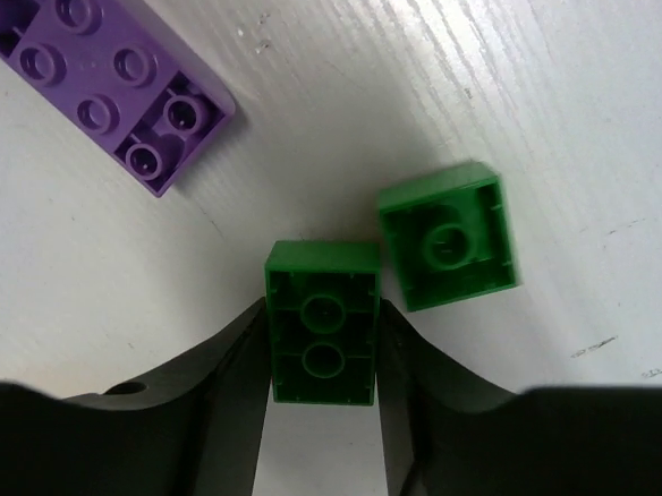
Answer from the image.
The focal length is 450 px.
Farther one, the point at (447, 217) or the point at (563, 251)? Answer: The point at (563, 251).
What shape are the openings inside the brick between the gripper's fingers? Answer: They are round, like short hollow tubes.
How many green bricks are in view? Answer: Two.
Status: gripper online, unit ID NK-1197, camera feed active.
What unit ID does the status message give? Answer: The unit ID is NK-1197.
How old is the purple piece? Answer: The photo can't tell me how old the purple piece is.
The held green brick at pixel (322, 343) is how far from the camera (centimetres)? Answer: 12.9 centimeters.
